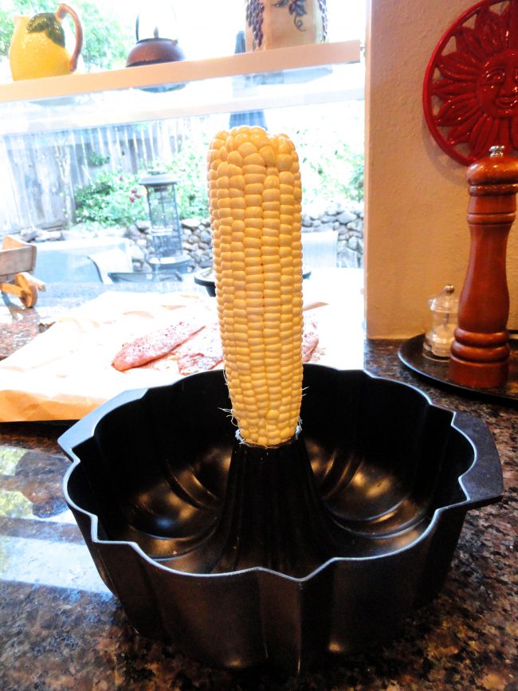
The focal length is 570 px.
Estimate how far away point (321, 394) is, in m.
0.436
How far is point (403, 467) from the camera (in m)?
0.407
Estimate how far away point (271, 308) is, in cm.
33.6
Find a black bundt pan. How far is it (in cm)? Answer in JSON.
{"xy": [276, 515], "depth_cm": 34.7}
